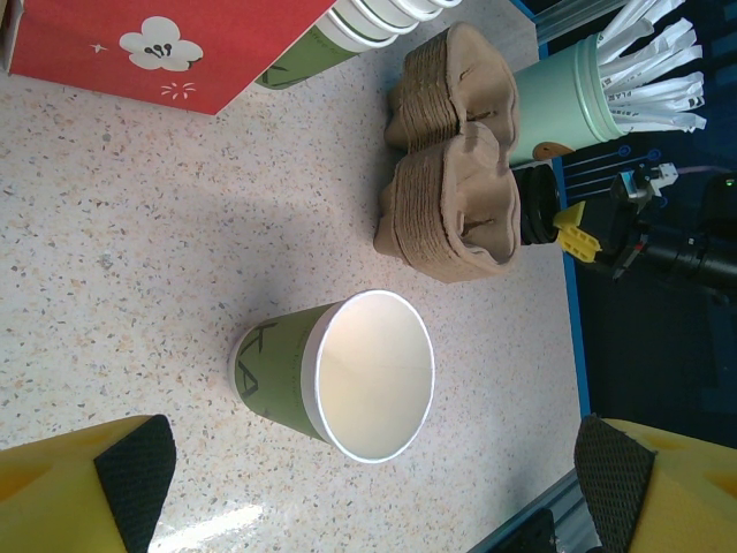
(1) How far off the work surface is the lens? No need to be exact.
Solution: ~27 centimeters
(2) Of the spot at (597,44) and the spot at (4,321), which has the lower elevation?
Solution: The spot at (4,321)
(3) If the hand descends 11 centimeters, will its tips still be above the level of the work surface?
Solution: Yep
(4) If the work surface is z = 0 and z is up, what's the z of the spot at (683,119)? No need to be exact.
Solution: ~21 centimeters
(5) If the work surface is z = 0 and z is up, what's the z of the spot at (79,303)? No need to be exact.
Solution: ~0 centimeters
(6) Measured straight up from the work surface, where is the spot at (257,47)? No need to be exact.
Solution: ~9 centimeters
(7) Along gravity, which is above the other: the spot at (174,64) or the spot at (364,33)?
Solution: The spot at (364,33)
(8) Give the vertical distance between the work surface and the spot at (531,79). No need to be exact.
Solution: ~9 centimeters
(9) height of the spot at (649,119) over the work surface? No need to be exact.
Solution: ~18 centimeters
